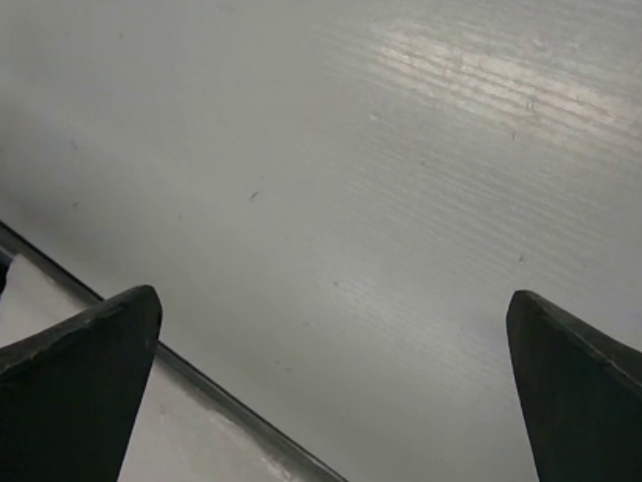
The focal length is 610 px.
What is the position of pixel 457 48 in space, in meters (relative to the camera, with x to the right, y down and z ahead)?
(0.058, -0.082, 0.254)

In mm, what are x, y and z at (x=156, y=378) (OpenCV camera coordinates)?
(-98, 82, 372)

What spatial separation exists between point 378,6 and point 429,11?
26mm

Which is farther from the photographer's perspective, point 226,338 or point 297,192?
point 226,338

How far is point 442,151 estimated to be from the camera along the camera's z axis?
0.856 ft

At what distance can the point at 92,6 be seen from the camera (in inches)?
15.68

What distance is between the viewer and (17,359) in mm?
99

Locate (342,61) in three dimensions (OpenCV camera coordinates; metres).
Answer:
(0.011, -0.086, 0.288)

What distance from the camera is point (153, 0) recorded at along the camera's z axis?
1.195 ft

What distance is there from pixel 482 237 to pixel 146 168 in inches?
8.49

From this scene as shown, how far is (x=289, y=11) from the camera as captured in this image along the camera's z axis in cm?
30.5

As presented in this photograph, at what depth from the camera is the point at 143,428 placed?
0.380 metres

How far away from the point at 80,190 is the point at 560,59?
317 millimetres

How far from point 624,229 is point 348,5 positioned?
0.160 metres

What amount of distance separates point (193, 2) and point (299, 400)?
22.7 cm

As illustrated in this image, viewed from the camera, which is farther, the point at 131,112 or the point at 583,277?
the point at 131,112

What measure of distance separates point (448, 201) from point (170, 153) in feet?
0.585

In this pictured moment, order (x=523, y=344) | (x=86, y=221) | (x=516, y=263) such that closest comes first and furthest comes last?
(x=523, y=344)
(x=516, y=263)
(x=86, y=221)

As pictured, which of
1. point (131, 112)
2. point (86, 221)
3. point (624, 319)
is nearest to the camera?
point (624, 319)

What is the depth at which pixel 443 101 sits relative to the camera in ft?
0.850

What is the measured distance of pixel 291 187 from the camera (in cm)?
31.0

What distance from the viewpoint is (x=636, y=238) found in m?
0.217
